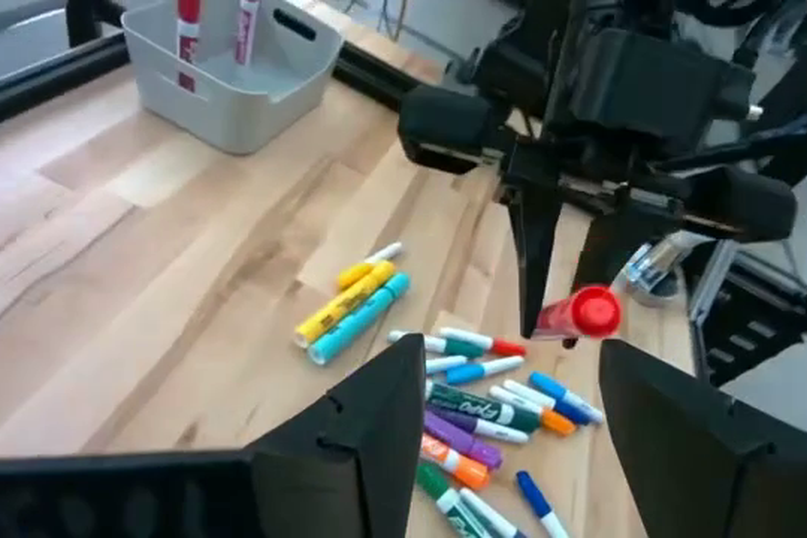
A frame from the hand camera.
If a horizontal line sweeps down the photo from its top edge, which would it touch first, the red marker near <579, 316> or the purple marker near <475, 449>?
the red marker
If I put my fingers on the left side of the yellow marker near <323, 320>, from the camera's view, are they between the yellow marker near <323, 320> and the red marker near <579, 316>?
no
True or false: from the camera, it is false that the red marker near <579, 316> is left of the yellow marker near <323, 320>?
true
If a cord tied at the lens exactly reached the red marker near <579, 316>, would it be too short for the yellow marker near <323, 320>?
yes
